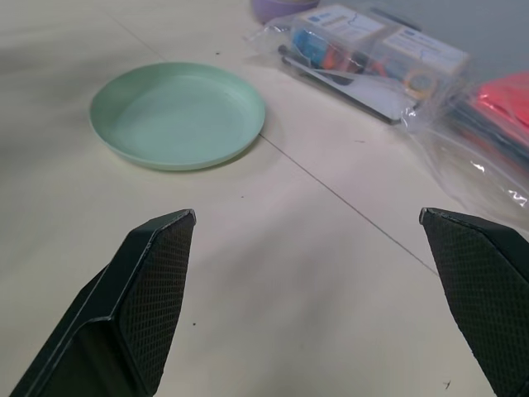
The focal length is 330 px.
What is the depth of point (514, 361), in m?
0.06
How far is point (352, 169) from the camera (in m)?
0.37
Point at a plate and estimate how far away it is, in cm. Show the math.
Position in the image: (178, 116)
Opposite edges: (90, 116), (264, 116)
Apparent size = 264 - 90 = 174 px
Physical size ≈ 19.6 cm
Depth = focal length * physical size / apparent size = 330 * 19.6 / 174 = 37.2 cm
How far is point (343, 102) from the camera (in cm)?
45.7
